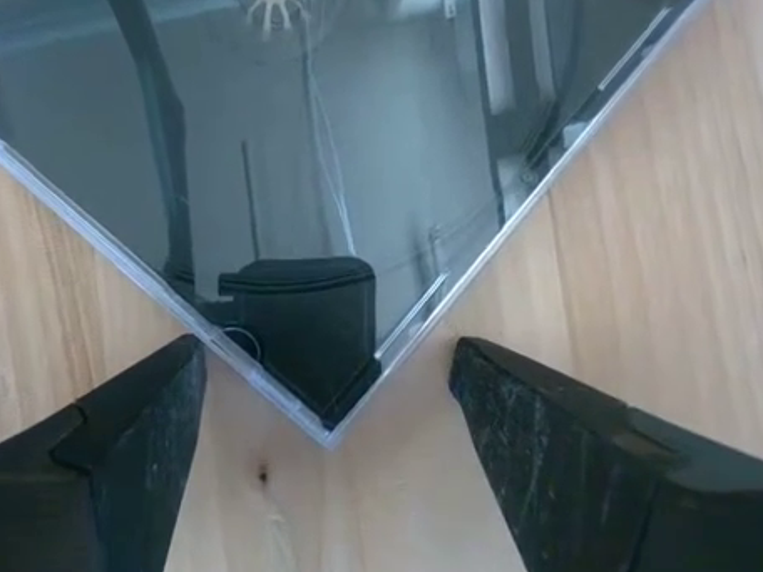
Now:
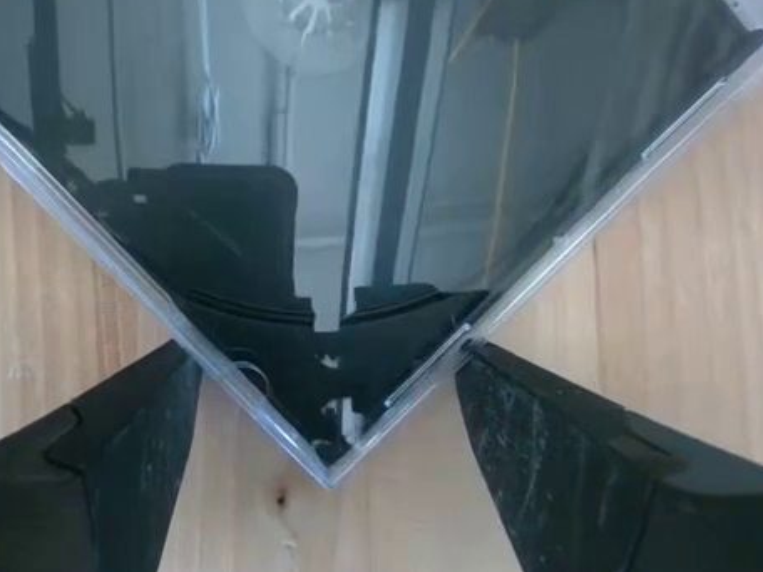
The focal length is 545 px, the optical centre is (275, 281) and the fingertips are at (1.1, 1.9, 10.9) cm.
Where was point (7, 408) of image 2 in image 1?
out of view
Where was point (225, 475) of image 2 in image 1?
[204, 456]
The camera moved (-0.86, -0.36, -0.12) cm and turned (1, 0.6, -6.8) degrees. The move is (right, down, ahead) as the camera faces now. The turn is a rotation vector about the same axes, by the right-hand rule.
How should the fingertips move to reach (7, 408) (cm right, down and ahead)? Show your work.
In image 1: out of view, so can't triangulate
Depth ~ 10.6 cm
Right of the camera = (x - centre x) * depth / focal length = (7 - 275) * 10.6 / 545 = -5.2 cm
Down from the camera = (y - centre y) * depth / focal length = (408 - 281) * 10.6 / 545 = 2.5 cm
From the fingertips = (right, down, depth) - fingertips = (-5.2, 2.5, 10.6) - (1.1, 1.9, 10.9) = (-6.3, 0.6, -0.3) cm
Is that point where the fingertips would close? no
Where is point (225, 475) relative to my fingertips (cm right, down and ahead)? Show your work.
In image 1: (204, 456)
Lens distortion: small
Without the rotation = (204, 456) rotated by (-1, -0.6, 6.8) degrees = (177, 457)
Shift in x = 177 - 225 = -48 px
Pixels from centre = 177 - 275 = -98 px
Depth = (focal length * move right - pixels from centre * move ahead) / shift = (545 * (-0.86) - (-98) * (-0.12)) / (-48) = (-468.7 - 11.76) / (-48) = -480.46 / (-48) = 10.0 cm
Right of the camera = (x - centre x) * depth / focal length = (225 - 275) * 10.0 / 545 = -0.9 cm
Down from the camera = (y - centre y) * depth / focal length = (475 - 281) * 10.0 / 545 = 3.6 cm
From the fingertips = (right, down, depth) - fingertips = (-0.9, 3.6, 10.0) - (1.1, 1.9, 10.9) = (-2.0, 1.7, -0.9) cm
Is that point where the fingertips would close? maybe
